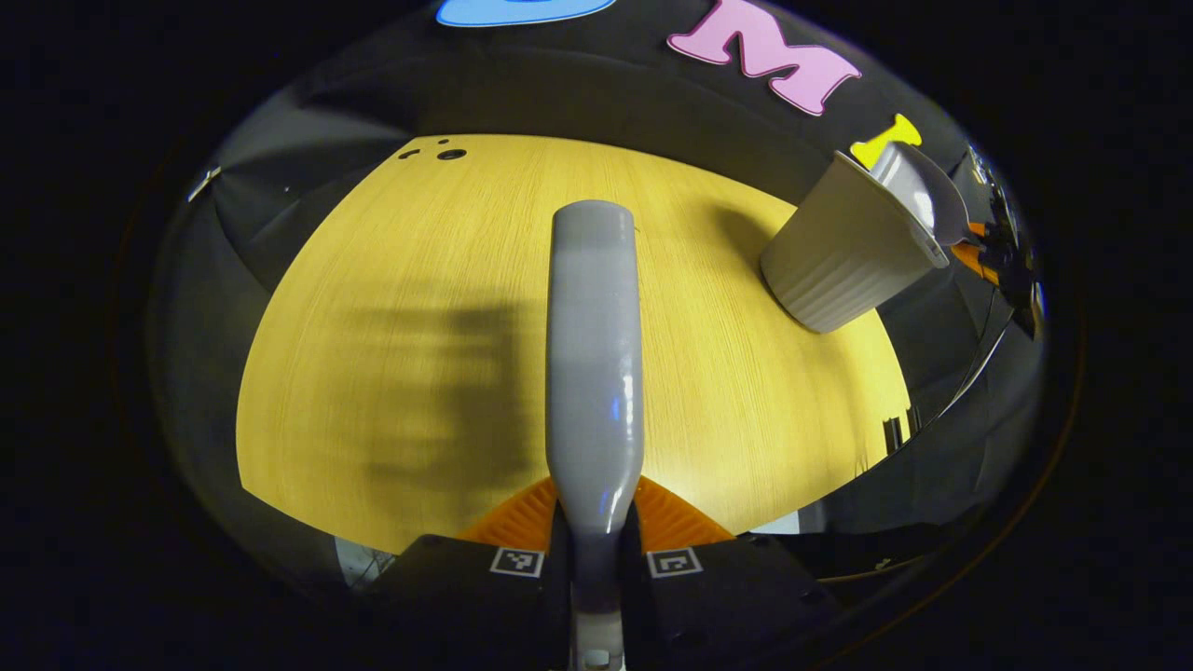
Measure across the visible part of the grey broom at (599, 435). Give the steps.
Actual size ~ 3.5 cm
Edges: (547, 435), (643, 435)
Size in the image = 643 - 547 = 96 px
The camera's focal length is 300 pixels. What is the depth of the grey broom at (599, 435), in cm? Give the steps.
Distance = focal length * actual size / size in the image = 300 * 3.5 / 96 = 10.9 cm
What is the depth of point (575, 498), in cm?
9.5
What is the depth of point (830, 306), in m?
0.308
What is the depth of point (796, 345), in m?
0.355
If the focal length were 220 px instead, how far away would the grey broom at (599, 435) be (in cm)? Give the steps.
Distance = focal length * actual size / size in the image = 220 * 3.5 / 96 = 8.0 cm
